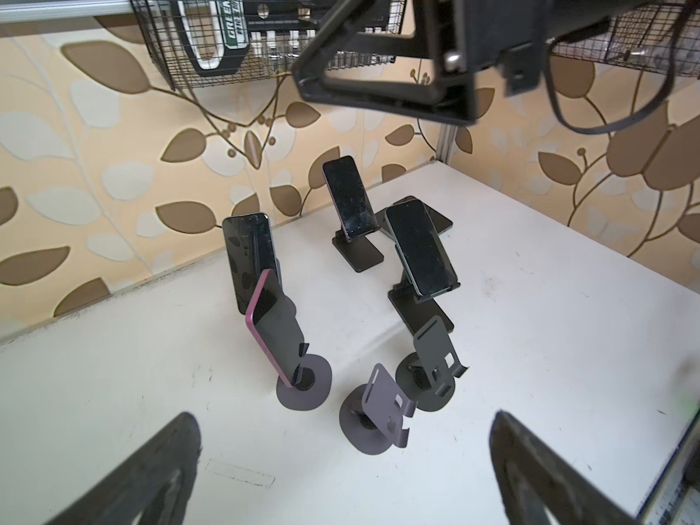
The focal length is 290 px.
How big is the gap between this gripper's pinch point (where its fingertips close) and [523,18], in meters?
0.149

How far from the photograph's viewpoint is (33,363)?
477 millimetres

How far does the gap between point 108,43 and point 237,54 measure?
20.0cm

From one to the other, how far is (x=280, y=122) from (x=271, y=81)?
7.5 cm

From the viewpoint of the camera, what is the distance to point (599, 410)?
0.409m

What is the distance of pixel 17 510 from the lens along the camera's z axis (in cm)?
34.5

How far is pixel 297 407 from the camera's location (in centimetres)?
41.8

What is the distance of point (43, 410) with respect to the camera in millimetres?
424

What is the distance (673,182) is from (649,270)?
0.161 m

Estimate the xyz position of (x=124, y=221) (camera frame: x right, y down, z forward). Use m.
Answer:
(-0.426, -0.073, 0.547)

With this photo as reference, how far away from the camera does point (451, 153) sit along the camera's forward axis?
3.157 ft

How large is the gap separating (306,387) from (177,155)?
0.454 metres

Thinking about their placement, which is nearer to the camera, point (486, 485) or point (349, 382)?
point (486, 485)

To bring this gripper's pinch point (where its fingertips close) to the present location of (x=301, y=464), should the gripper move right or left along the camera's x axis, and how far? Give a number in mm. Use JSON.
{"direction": "left", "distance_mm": 59}

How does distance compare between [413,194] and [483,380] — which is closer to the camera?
[483,380]

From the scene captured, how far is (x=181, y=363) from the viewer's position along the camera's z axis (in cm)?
47.0

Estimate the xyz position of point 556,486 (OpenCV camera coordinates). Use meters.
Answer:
(0.046, 0.047, 0.066)

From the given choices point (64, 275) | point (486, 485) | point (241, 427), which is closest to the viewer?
point (486, 485)

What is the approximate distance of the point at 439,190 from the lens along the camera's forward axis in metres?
0.803

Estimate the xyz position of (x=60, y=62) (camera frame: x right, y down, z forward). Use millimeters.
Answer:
(-401, -258, 398)

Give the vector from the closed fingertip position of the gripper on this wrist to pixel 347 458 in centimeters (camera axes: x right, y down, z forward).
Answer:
(-0.1, 18.4, 28.0)

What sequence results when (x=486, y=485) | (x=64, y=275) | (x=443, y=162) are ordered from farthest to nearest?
(x=443, y=162) → (x=64, y=275) → (x=486, y=485)

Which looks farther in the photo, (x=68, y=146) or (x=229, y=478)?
(x=68, y=146)

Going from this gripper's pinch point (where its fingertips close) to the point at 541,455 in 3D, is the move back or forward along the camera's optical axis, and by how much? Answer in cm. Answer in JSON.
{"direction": "back", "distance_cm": 2.1}

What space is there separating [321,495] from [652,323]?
0.588 m

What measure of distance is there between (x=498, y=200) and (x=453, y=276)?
41.9cm

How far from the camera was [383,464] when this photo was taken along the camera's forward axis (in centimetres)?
37.0
